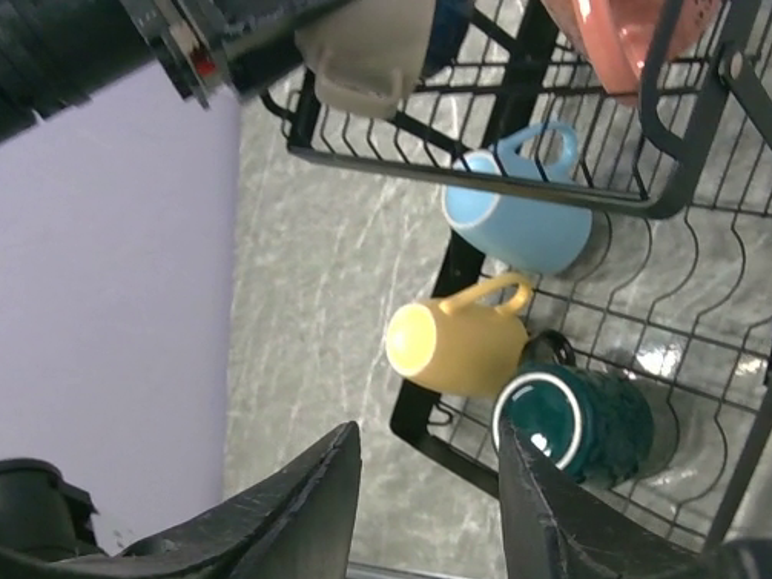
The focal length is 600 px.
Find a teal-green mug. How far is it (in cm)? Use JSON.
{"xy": [587, 418], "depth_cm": 37.5}
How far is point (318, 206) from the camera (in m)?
0.798
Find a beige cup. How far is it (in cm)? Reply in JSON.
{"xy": [455, 344], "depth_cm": 45.4}
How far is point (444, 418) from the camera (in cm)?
59.0
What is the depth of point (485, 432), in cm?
55.1
